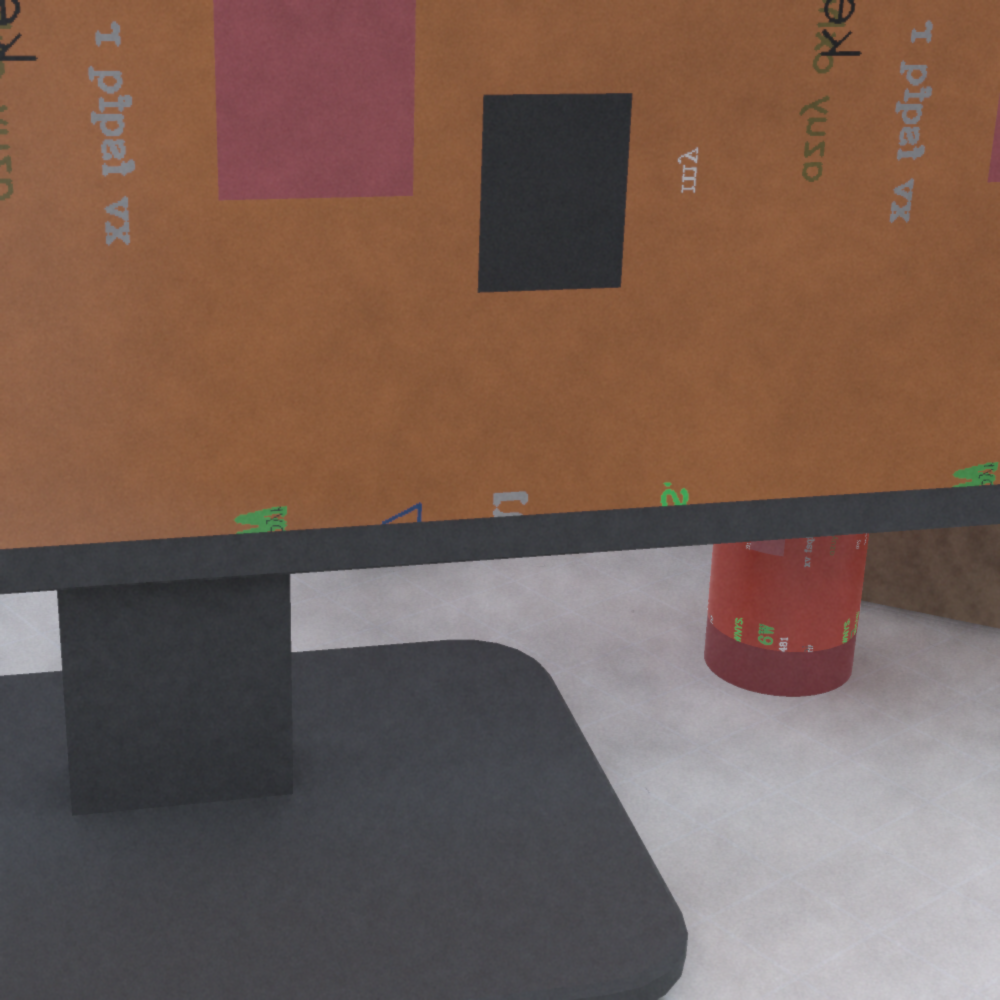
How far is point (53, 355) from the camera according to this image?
0.397 meters

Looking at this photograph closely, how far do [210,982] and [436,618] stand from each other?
204 millimetres

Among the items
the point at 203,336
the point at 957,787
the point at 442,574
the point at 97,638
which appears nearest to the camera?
the point at 203,336

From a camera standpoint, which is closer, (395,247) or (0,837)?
(395,247)

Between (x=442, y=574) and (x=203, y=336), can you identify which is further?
(x=442, y=574)

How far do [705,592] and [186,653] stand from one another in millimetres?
219

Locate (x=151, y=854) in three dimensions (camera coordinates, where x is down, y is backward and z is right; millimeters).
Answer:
(85, -438, -84)

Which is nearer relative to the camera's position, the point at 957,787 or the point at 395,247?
the point at 395,247

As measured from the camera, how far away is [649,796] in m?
0.489

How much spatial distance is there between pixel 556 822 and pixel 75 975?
0.125m

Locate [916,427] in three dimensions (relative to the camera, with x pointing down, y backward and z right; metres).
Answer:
(-0.018, -0.455, 0.104)

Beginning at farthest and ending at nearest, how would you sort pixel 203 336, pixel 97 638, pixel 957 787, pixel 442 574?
pixel 442 574 > pixel 957 787 > pixel 97 638 > pixel 203 336

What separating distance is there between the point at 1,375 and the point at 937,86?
221mm

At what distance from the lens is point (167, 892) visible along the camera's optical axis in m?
0.424

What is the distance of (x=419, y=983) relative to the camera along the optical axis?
1.301 feet

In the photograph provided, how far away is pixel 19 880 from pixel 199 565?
0.085m

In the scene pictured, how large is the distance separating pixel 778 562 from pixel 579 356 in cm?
12.8

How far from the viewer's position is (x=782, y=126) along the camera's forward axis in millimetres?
416

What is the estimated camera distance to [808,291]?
434 millimetres

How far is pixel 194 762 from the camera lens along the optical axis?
455 mm

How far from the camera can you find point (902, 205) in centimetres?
43.1

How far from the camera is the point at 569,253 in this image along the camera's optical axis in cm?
41.6

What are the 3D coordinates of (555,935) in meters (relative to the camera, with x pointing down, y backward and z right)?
(0.099, -0.414, 0.013)
